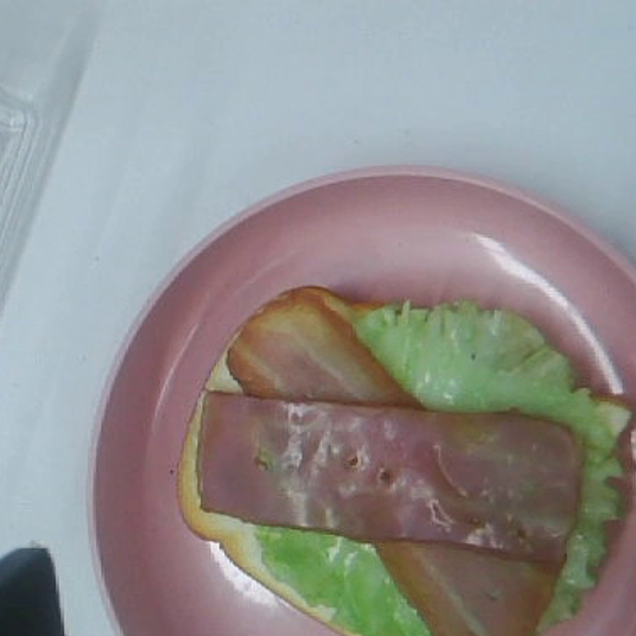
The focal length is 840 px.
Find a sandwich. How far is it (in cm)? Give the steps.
Position in the image: (404, 464)
Opposite edges: (227, 348), (595, 579)
Size in pixels = √((595 − 227)² + (579 − 348)²) = 434 px
Physical size ≈ 13.7 cm
Distance from the camera = focal length × physical size / size in pixels = 840 × 13.7 / 434 = 26.5 cm
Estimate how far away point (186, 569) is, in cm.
29.5
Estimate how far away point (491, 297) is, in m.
0.285
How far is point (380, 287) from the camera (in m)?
0.293
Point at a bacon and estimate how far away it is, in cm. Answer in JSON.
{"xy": [483, 625], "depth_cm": 25.5}
